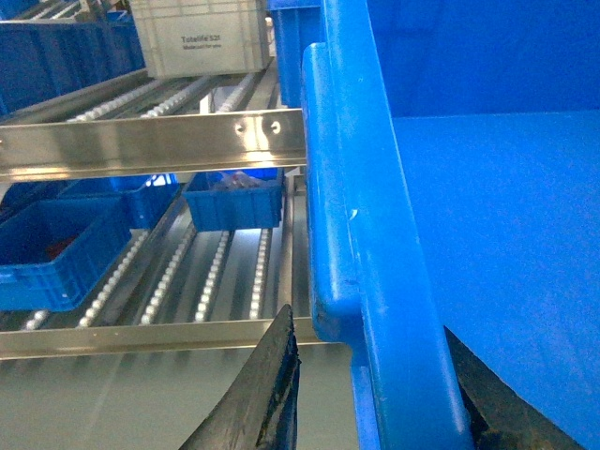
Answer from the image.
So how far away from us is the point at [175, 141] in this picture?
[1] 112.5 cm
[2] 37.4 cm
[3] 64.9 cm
[3]
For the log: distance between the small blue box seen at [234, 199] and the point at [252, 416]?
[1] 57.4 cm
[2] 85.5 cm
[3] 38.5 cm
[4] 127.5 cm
[4]
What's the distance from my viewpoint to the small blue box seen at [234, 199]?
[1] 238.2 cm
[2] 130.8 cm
[2]
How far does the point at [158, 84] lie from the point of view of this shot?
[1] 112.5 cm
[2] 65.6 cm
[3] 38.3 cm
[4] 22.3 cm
[1]
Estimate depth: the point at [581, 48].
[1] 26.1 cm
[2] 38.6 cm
[1]
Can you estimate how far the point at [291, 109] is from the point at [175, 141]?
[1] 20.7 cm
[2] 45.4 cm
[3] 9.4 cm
[1]
